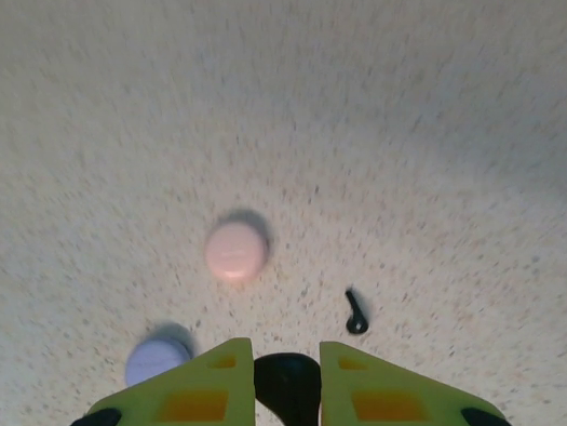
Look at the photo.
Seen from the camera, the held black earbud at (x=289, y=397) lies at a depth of 9 centimeters.
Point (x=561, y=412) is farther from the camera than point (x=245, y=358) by 20 centimeters.
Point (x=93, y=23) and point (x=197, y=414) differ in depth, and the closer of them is point (x=197, y=414).
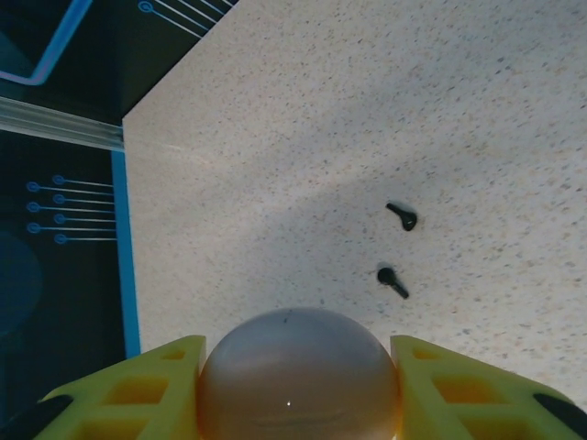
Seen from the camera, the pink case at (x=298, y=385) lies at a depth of 7 centimeters.
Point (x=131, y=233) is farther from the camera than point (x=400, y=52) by 32 centimeters.
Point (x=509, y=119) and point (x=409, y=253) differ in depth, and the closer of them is point (x=509, y=119).
